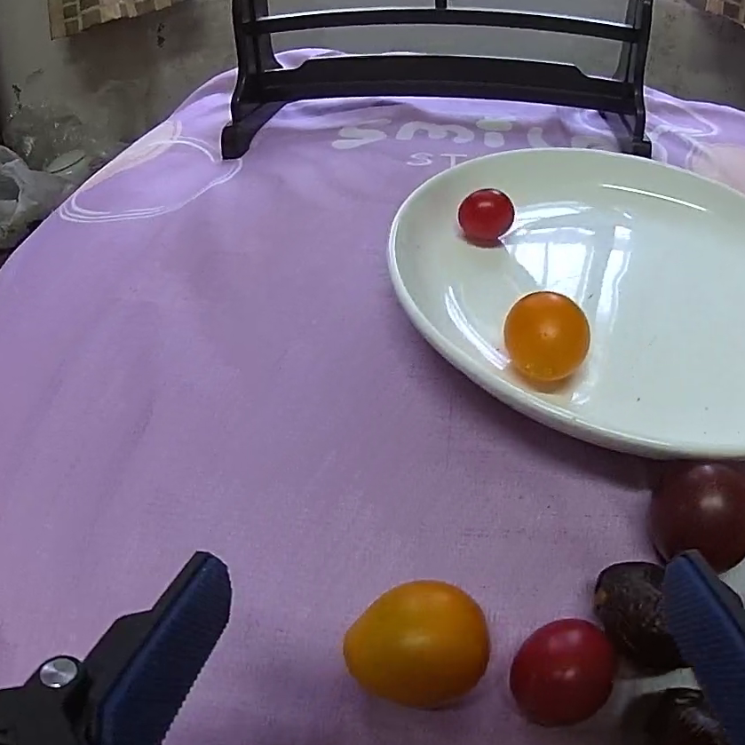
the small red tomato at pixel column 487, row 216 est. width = 1.2 inches
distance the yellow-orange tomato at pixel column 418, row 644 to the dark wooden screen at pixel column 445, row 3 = 18.4 inches
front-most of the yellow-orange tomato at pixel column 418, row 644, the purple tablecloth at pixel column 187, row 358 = The yellow-orange tomato
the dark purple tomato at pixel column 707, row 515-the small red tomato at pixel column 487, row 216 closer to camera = The dark purple tomato
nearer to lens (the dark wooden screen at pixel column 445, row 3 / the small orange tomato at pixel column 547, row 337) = The small orange tomato
